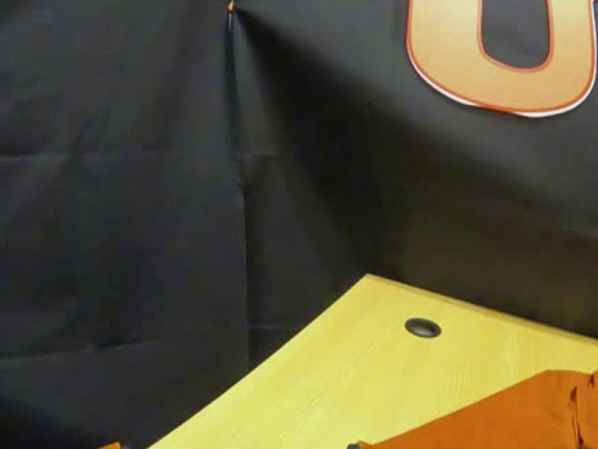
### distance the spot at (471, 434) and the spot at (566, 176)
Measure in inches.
Roughly 16 inches

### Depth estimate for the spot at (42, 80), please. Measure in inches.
Roughly 20 inches

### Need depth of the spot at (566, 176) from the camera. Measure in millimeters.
Roughly 532 millimeters

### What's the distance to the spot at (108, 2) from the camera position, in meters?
Roughly 0.53 meters

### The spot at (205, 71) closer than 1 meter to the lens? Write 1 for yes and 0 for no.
1

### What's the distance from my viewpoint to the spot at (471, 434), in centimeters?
Roughly 34 centimeters

